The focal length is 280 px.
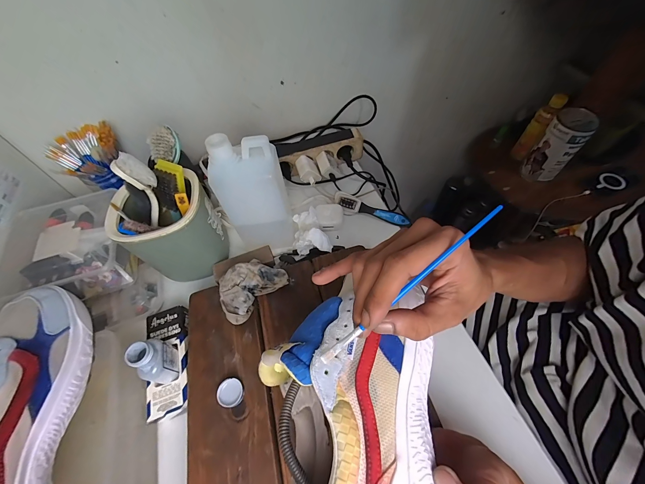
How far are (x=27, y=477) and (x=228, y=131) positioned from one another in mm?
591

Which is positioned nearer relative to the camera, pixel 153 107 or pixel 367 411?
pixel 367 411

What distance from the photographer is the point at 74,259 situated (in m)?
0.415

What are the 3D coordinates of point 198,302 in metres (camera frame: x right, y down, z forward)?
(-0.187, 0.090, 0.416)

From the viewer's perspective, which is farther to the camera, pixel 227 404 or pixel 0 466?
pixel 227 404

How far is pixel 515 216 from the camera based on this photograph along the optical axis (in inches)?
40.49

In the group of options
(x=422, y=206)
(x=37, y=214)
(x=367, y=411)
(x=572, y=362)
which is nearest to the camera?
(x=367, y=411)

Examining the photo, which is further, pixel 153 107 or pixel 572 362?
pixel 153 107

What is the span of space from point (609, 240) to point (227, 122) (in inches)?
25.76

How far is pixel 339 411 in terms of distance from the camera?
0.206 meters

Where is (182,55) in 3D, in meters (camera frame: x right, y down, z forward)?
(-0.245, -0.327, 0.486)

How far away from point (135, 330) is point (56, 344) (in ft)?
0.432

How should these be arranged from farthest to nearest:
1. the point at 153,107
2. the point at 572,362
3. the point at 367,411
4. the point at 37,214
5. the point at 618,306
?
1. the point at 153,107
2. the point at 37,214
3. the point at 572,362
4. the point at 618,306
5. the point at 367,411

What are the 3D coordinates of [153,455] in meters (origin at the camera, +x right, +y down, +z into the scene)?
(-0.206, 0.260, 0.337)

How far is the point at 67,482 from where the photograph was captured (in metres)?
0.325

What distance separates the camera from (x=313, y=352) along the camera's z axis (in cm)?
22.4

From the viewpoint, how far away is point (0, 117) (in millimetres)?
458

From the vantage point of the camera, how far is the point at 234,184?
37.6 centimetres

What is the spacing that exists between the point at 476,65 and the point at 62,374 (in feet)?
3.567

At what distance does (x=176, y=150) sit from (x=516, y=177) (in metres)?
0.854

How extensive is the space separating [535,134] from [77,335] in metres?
1.012

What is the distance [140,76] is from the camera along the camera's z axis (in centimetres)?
48.6

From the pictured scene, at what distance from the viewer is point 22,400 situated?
244mm
